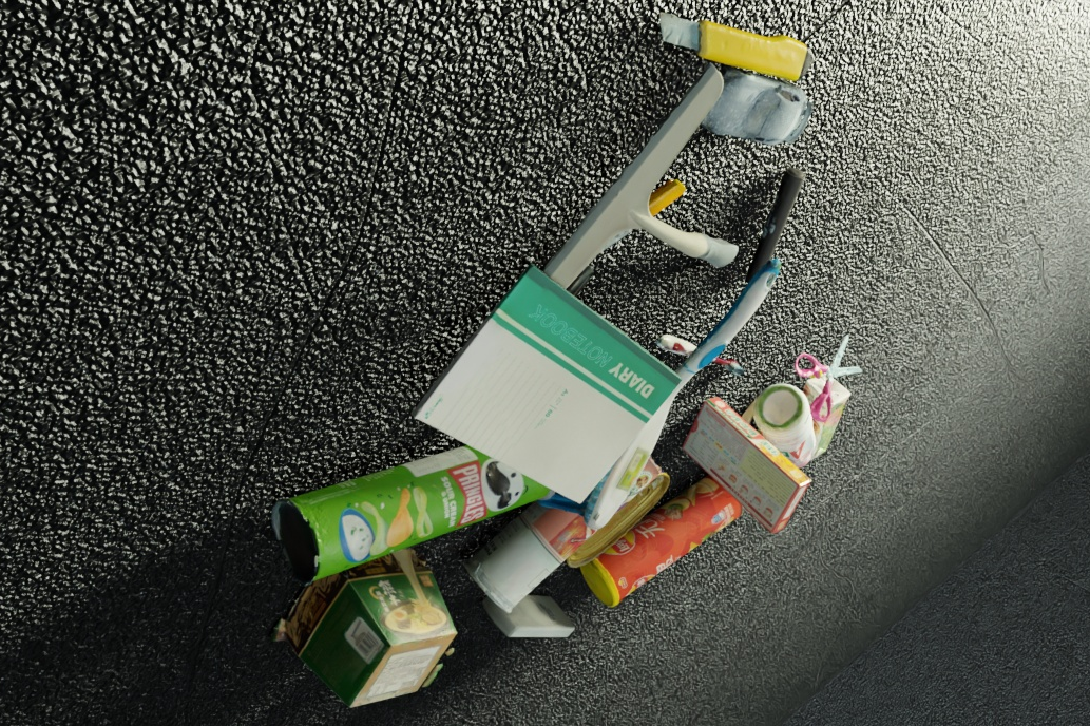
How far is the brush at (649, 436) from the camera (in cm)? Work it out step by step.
Edge pixels: (777, 260), (555, 506)
Real span across the view ≈ 31.8 cm
Apparent span = sqrt((777 - 555)^2 + (506 - 260)^2) = 331 px
Focal length ≈ 970 px
Distance = focal length * real span / apparent span = 970 * 31.8 / 331 = 93.2 cm
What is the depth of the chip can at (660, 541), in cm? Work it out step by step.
Edge pixels: (590, 589), (728, 492)
Real span across the view ≈ 21.3 cm
Apparent span = sqrt((728 - 590)^2 + (589 - 492)^2) = 169 px
Distance = focal length * real span / apparent span = 970 * 21.3 / 169 = 122.3 cm
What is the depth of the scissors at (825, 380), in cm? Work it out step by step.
Edge pixels: (801, 353), (827, 420)
Real span across the view ≈ 9.3 cm
Apparent span = sqrt((827 - 801)^2 + (420 - 353)^2) = 72 px
Distance = focal length * real span / apparent span = 970 * 9.3 / 72 = 125.3 cm
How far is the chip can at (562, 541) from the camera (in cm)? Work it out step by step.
Edge pixels: (479, 587), (658, 466)
Real span across the view ≈ 22.6 cm
Apparent span = sqrt((658 - 479)^2 + (587 - 466)^2) = 216 px
Distance = focal length * real span / apparent span = 970 * 22.6 / 216 = 101.5 cm
